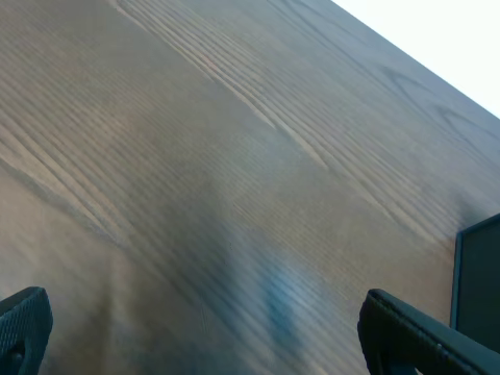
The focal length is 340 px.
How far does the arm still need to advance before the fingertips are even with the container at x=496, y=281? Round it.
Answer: 5 in
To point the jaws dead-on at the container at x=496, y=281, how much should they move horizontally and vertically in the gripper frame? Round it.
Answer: right: 9 in; down: 4 in
